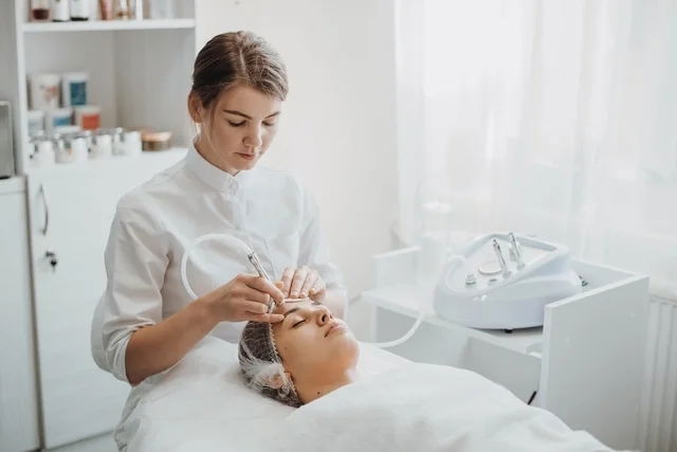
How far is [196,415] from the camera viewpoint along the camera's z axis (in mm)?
1628

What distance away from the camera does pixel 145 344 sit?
5.59 feet

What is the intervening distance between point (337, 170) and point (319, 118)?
0.18m

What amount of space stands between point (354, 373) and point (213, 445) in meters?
0.31

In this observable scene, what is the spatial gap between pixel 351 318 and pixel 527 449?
6.25ft

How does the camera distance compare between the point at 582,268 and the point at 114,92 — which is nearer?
the point at 582,268

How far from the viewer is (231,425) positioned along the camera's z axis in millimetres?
1593

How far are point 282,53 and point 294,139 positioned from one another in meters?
0.26

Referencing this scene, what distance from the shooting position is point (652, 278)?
2385 millimetres

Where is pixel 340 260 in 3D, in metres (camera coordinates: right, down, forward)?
(0.01, 0.11, 3.21)

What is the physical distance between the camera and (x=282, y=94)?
5.93ft

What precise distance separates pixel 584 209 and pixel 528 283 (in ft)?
1.39

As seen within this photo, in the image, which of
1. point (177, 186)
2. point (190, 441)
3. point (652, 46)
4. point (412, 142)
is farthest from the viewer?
point (412, 142)

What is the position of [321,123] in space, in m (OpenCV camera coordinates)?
(-0.05, -0.32, 3.09)

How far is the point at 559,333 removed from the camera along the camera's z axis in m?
2.04

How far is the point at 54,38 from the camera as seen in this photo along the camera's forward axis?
111 inches

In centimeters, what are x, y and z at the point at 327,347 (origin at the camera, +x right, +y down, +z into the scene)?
(-2, 21, 170)

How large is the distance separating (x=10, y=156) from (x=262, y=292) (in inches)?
44.9

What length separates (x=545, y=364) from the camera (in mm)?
2035

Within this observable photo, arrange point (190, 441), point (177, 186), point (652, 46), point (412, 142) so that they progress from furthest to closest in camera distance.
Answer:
point (412, 142) > point (652, 46) > point (177, 186) > point (190, 441)

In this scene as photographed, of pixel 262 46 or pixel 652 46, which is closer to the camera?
pixel 262 46

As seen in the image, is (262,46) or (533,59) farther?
(533,59)

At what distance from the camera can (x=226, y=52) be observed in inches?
69.5
